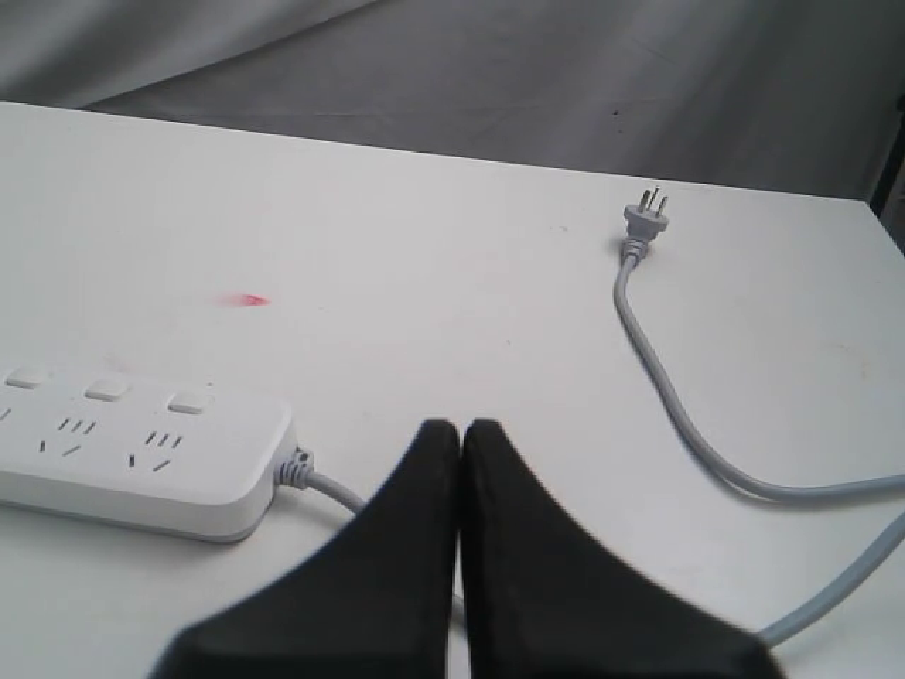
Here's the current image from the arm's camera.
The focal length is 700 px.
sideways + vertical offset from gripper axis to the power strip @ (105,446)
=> left: 14.9 cm and down: 8.7 cm
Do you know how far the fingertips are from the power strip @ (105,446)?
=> 23.8 cm
